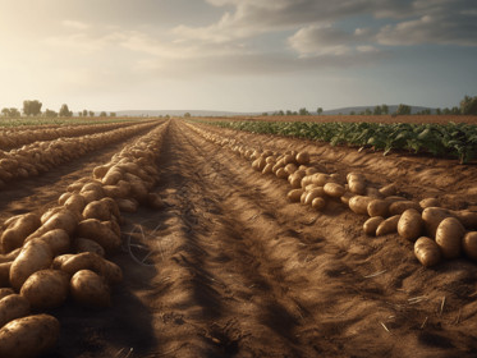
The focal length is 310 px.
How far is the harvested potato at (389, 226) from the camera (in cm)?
403.9
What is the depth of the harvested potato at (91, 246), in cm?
352.9
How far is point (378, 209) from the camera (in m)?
4.375
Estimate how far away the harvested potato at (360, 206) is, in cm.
470.7
